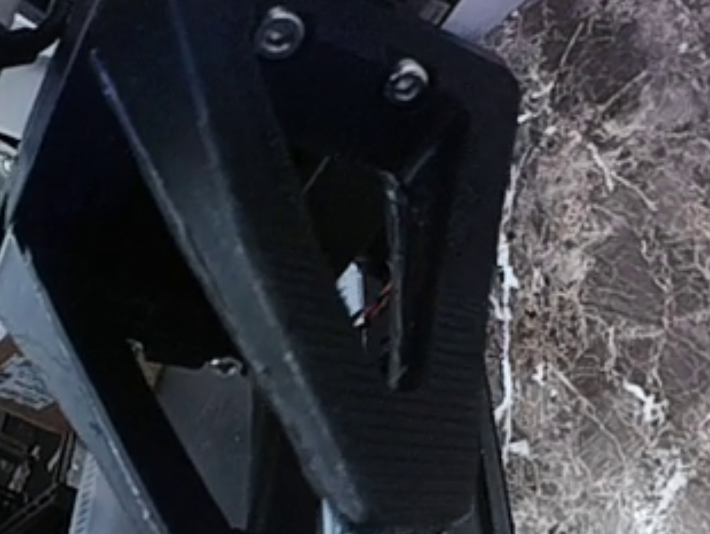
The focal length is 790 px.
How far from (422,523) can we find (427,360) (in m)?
0.02

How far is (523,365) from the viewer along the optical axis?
0.42m

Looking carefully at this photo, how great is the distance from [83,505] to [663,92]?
63.8 cm

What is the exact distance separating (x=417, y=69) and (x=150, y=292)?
0.194 ft

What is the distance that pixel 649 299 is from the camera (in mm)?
375

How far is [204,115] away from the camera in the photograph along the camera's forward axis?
0.09 metres

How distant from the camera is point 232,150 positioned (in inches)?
3.51

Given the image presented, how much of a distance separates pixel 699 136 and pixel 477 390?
36.2cm

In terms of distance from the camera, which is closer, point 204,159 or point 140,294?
point 204,159

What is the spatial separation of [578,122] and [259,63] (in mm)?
417

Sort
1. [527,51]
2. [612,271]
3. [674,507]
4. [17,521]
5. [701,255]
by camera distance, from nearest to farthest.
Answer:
[674,507], [701,255], [612,271], [527,51], [17,521]

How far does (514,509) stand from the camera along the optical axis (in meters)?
0.37

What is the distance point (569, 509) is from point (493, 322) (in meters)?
0.14

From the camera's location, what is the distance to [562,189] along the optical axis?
46.6 cm

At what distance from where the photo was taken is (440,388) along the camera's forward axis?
9.3cm

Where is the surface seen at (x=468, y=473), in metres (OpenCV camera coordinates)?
(0.014, 0.024, 0.089)

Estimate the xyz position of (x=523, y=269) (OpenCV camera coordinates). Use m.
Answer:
(0.099, 0.001, 0.457)

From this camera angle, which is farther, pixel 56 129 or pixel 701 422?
pixel 701 422

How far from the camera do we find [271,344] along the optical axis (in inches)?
3.29

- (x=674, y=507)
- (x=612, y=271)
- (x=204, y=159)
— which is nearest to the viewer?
(x=204, y=159)

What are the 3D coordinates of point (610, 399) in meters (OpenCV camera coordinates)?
(0.124, 0.063, 0.363)

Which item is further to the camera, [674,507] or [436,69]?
[674,507]

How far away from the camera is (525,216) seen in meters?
0.48
